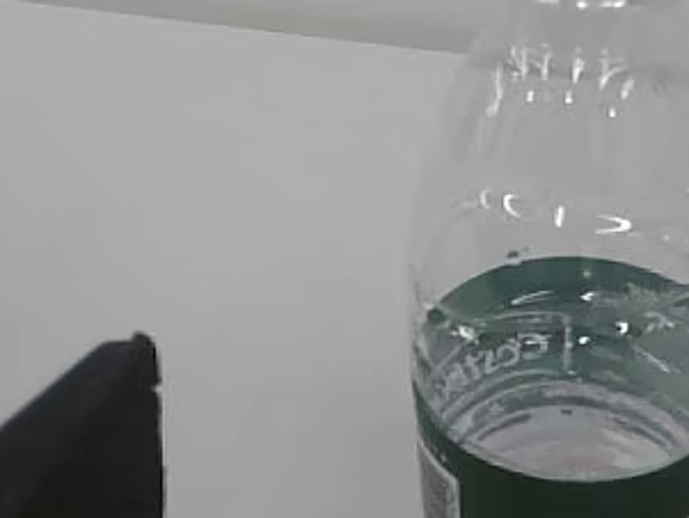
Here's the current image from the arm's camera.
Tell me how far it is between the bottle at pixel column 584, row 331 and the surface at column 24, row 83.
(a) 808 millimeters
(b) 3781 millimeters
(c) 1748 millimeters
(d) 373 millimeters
d
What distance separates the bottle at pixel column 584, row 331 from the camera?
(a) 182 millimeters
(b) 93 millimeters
a
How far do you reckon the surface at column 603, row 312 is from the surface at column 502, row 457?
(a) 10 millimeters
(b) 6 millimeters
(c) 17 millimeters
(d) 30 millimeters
d
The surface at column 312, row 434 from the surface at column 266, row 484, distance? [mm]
20 millimeters
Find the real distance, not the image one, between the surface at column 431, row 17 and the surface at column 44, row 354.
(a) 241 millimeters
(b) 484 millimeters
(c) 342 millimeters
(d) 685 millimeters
a
